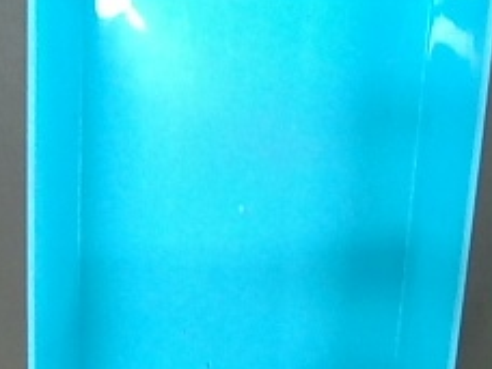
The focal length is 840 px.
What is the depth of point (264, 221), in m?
0.559
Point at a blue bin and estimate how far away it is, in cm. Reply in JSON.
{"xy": [55, 236], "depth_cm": 50.0}
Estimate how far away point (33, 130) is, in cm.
44.5
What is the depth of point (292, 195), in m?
0.555
